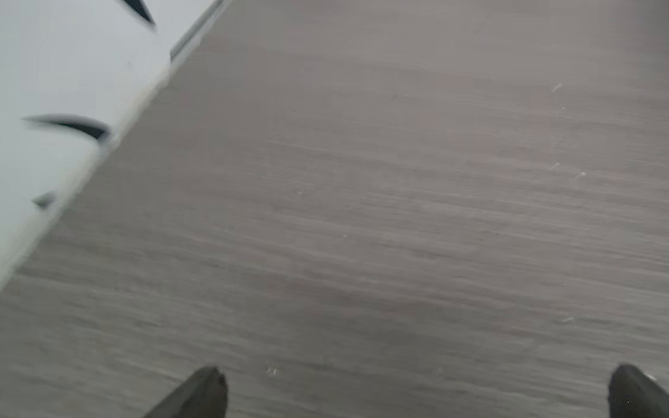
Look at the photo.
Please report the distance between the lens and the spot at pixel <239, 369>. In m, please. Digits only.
0.187
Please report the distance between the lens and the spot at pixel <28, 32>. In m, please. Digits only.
0.286
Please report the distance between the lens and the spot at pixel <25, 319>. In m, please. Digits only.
0.217
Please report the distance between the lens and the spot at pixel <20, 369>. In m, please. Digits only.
0.204
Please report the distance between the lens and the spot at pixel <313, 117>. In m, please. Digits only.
0.264
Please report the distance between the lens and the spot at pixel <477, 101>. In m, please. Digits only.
0.253
